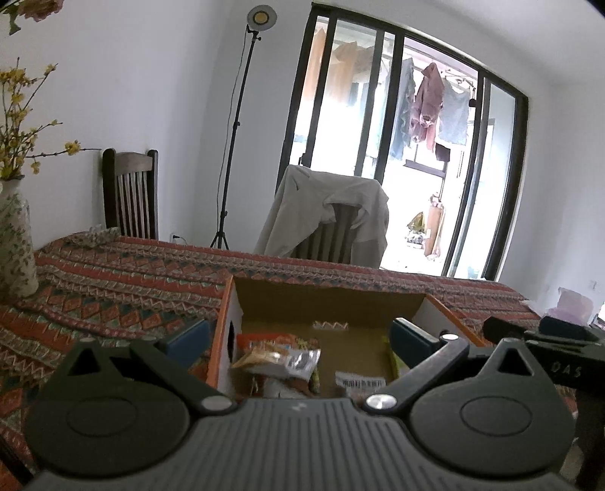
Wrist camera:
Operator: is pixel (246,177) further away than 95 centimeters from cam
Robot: Yep.
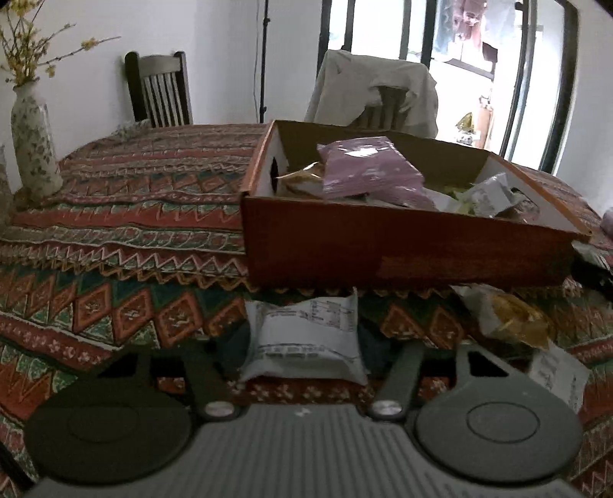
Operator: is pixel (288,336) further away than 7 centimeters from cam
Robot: Yep.
